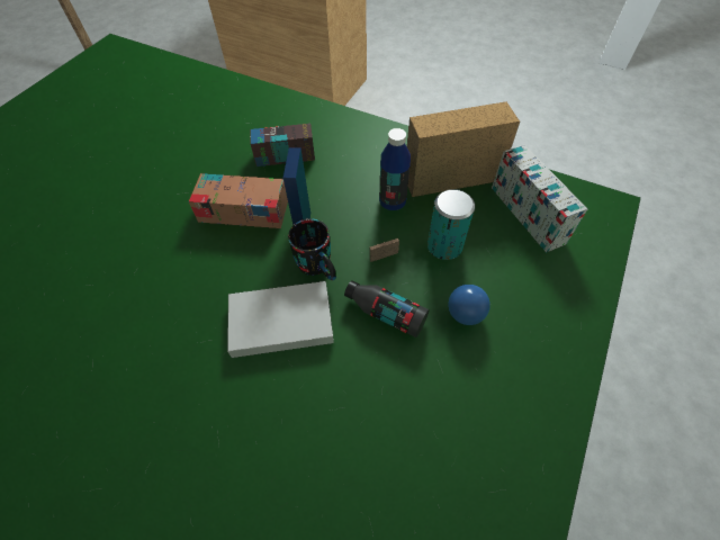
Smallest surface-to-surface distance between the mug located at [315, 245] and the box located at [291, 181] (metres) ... 0.015
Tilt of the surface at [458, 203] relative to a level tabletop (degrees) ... 0
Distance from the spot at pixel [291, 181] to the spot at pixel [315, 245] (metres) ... 0.150
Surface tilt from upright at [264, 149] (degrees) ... 0
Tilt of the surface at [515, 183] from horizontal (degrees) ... 90
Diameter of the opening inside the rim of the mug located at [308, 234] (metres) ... 0.065
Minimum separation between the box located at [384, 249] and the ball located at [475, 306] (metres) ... 0.136
